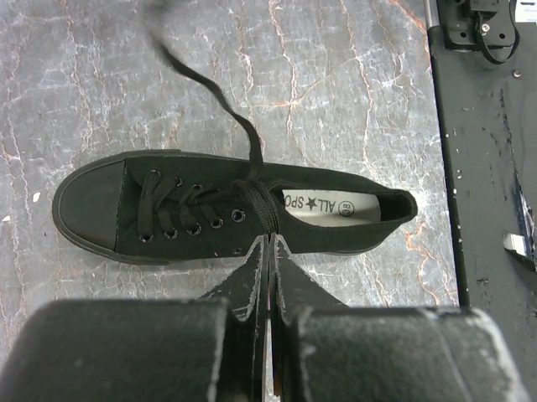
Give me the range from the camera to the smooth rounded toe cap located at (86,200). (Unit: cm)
About 22.2 cm
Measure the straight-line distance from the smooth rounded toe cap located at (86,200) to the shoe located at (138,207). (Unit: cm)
About 3.6 cm
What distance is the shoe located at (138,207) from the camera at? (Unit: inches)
About 8.7 in
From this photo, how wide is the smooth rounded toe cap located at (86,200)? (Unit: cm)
About 4.5 cm
